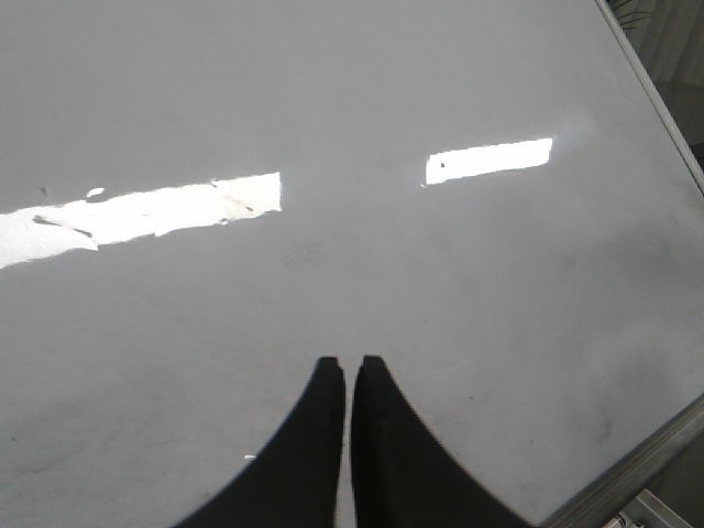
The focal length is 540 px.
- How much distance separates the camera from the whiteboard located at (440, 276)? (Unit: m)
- ~0.305 m.
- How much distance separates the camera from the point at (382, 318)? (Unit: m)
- ~0.275 m.
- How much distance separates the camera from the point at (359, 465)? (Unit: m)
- ~0.093 m.
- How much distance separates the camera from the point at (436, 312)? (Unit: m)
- ~0.294 m.
